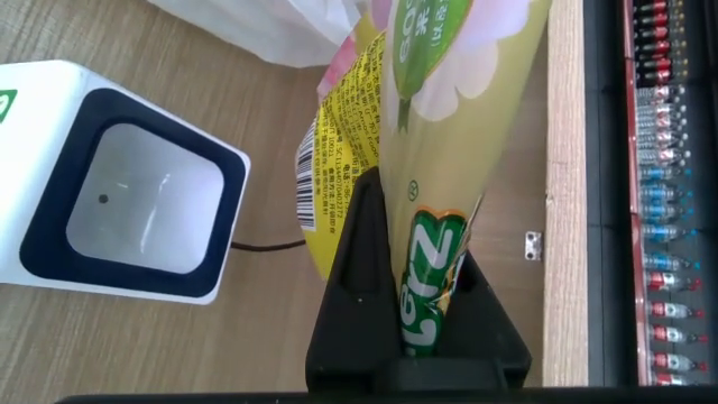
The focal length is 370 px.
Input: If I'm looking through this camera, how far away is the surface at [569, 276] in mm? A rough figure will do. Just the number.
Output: 277
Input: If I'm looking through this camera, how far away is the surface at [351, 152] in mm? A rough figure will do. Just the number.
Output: 125
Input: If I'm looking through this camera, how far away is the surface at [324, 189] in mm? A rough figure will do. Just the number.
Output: 134
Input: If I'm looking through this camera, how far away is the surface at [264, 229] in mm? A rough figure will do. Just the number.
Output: 310
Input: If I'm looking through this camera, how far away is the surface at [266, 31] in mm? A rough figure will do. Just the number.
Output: 263
